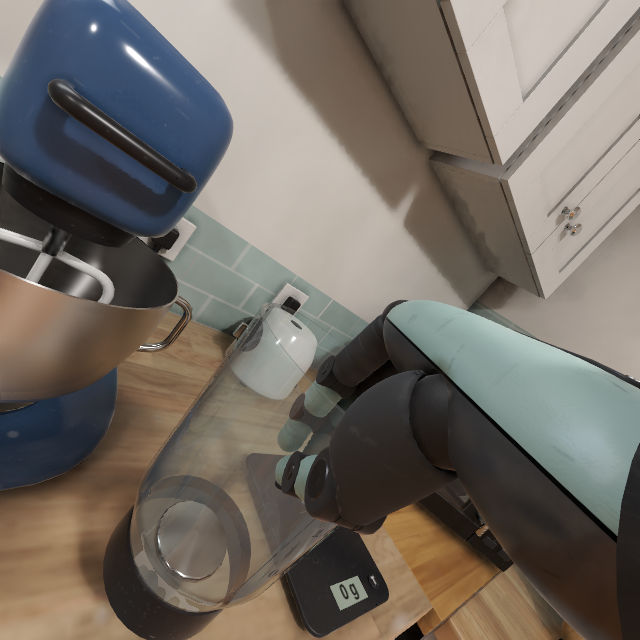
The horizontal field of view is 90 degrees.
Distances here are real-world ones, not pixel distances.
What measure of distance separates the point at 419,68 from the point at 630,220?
1004 mm

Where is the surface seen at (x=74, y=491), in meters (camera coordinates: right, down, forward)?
(-0.224, 0.157, 0.292)

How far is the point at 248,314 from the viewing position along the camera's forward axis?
31.03 inches

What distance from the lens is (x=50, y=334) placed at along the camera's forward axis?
0.669 ft

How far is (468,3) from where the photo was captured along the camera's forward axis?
0.408 meters

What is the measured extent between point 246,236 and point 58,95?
0.530 m

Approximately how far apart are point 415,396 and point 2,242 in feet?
1.376

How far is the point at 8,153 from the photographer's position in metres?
0.179

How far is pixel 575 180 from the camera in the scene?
761 mm

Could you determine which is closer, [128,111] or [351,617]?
[128,111]

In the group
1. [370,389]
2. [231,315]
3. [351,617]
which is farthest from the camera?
[231,315]

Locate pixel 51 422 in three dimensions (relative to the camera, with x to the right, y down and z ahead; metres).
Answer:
(-0.244, 0.093, 0.290)

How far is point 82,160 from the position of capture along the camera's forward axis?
188 millimetres

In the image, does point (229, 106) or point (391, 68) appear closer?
point (229, 106)

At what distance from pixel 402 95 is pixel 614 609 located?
77.6cm

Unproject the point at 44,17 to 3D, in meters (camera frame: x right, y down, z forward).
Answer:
(-0.141, -0.155, 0.164)

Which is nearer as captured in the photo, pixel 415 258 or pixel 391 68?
pixel 391 68

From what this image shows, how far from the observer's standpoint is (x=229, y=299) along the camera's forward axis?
2.425ft

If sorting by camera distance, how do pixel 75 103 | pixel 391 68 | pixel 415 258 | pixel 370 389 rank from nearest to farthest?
pixel 370 389 → pixel 75 103 → pixel 391 68 → pixel 415 258

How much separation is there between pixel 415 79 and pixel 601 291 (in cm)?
93.7

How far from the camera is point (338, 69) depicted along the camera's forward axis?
1.904 feet

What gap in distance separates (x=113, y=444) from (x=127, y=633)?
173mm

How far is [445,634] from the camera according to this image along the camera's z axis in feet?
1.617
